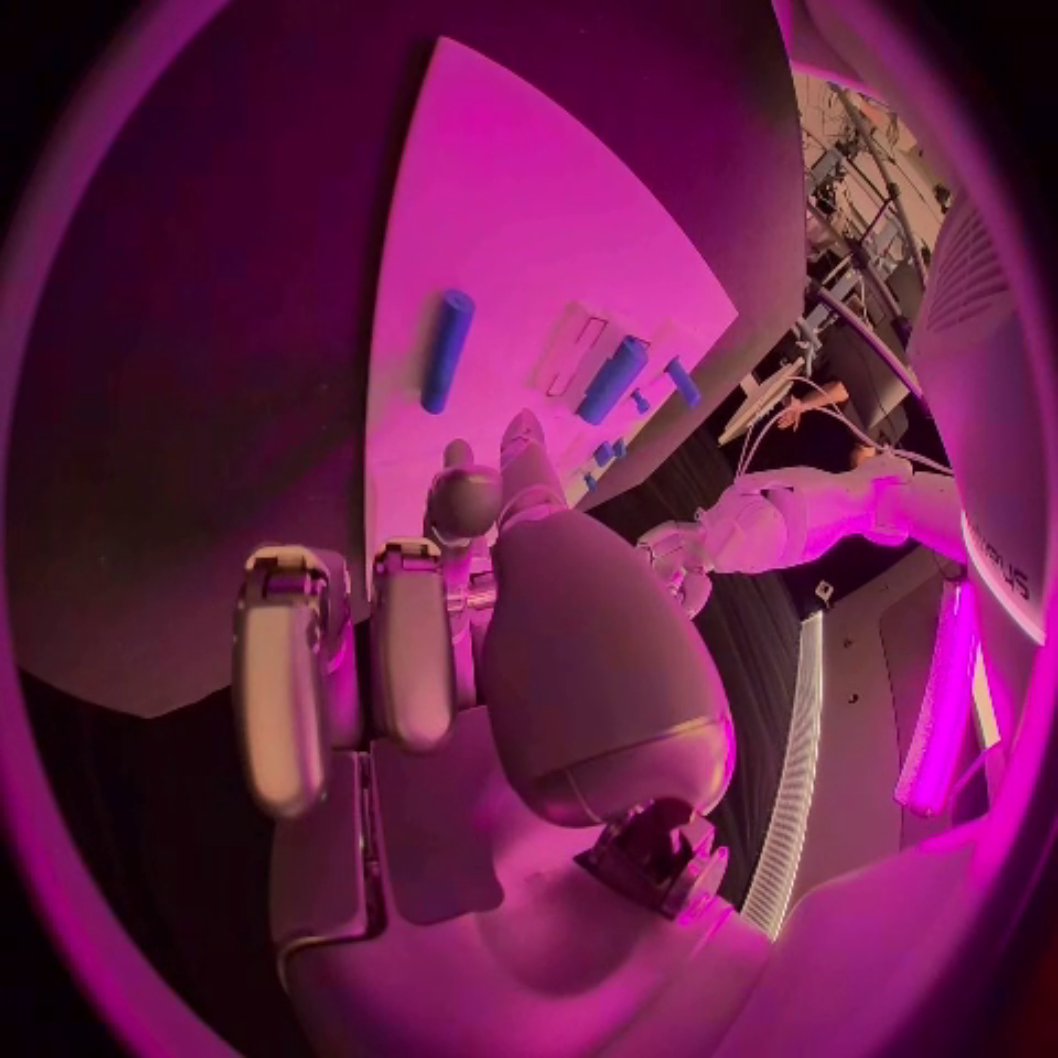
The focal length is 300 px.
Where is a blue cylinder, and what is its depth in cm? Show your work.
Position in the image: (448, 347)
Edges: (428, 410), (462, 291)
Size in pixels = sqrt((462 - 428)**2 + (410 - 291)**2) = 124 px
Real size ~ 4.8 cm
Depth = focal length * real size / size in pixels = 300 * 4.8 / 124 = 11.6 cm
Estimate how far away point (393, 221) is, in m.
0.075
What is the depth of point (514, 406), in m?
0.202
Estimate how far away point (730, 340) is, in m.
0.333
